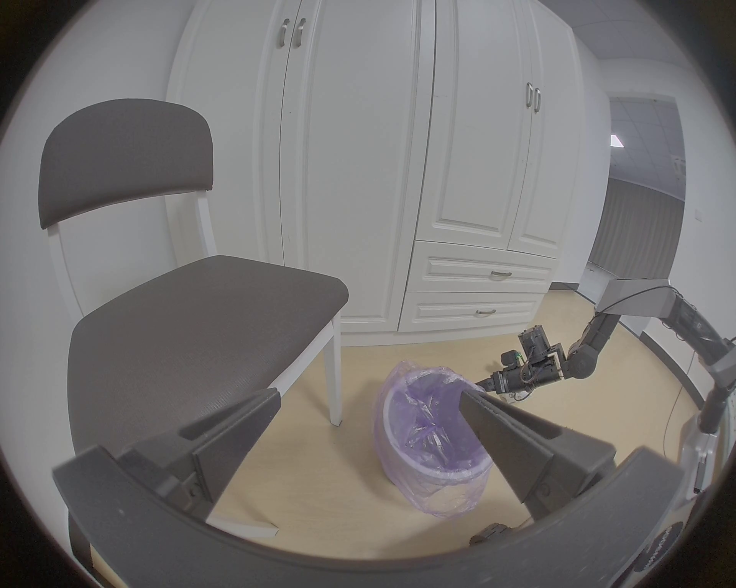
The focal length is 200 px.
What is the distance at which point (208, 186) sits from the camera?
0.340m

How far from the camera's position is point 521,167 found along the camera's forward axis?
0.507 metres

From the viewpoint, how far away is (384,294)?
683mm

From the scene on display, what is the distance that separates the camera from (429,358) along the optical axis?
2.504ft

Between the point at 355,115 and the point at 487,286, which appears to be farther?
the point at 487,286

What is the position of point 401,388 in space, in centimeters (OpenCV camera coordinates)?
(6.9, 18.6, 37.0)

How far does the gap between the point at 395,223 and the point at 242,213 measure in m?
0.451

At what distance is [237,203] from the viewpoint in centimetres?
47.1

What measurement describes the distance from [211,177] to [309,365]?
64.8cm

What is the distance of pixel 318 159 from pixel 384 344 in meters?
0.697

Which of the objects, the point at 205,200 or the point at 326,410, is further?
the point at 326,410

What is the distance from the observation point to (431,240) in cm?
60.5

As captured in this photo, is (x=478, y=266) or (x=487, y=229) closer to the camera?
(x=487, y=229)

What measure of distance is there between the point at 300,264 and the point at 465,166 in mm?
591

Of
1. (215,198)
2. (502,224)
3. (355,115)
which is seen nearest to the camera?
(355,115)

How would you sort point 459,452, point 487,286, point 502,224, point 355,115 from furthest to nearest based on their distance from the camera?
point 487,286 → point 502,224 → point 355,115 → point 459,452

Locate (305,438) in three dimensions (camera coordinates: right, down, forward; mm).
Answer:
(-166, 388, 448)

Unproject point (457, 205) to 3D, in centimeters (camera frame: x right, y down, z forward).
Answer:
(28.3, -28.1, 55.9)

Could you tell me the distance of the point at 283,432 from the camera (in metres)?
0.454

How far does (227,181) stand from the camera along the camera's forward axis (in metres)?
0.434

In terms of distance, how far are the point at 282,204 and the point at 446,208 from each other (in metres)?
0.483

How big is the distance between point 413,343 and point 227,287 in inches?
28.87

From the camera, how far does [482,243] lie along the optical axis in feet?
2.066
